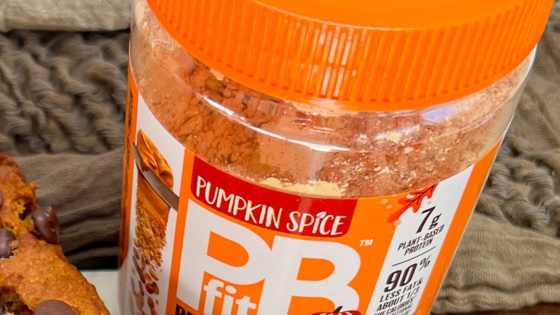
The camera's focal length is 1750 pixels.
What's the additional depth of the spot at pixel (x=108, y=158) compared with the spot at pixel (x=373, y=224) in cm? ~12.4 centimeters
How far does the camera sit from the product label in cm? ~45.1 centimeters
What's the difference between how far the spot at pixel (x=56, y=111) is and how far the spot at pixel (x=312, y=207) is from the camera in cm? ~14.6 centimeters
